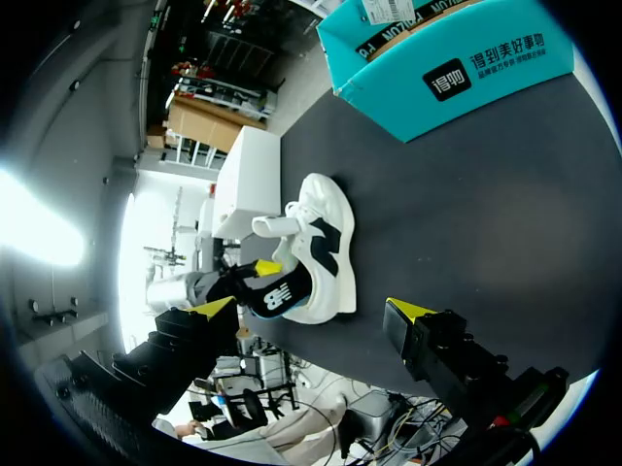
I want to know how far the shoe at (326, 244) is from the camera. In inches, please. Approximately 13.5 inches.
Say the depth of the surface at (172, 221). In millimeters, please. Roughly 3959 millimeters from the viewpoint.
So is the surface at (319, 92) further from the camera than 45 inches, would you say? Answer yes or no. yes
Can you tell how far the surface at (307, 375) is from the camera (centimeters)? Estimated at 155.3 centimeters.
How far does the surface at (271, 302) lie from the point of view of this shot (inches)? Around 12.8 inches.
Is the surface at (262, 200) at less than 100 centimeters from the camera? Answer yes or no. yes
